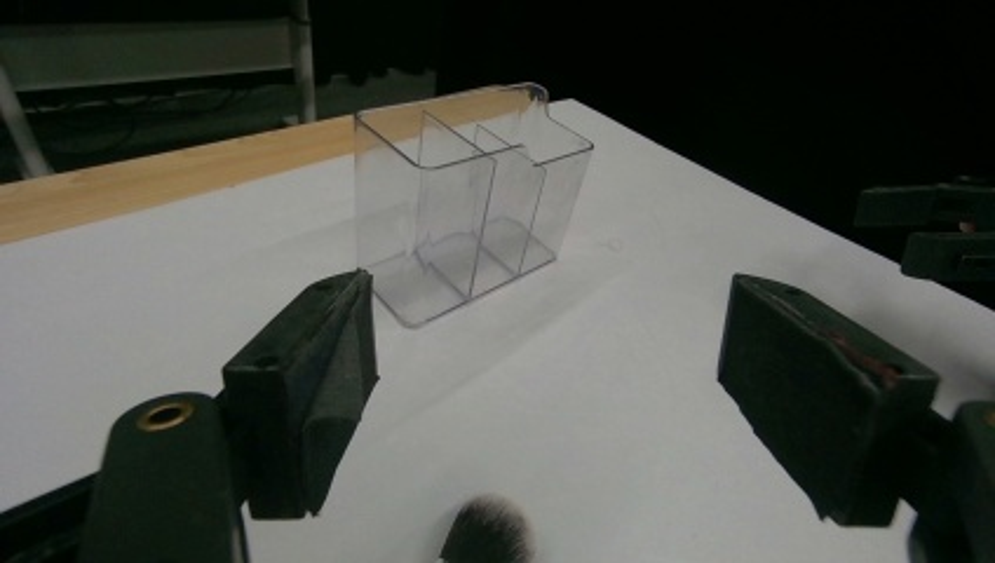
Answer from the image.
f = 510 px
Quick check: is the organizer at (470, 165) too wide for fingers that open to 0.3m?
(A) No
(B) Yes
A

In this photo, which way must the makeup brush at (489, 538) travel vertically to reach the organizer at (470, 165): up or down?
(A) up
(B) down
A

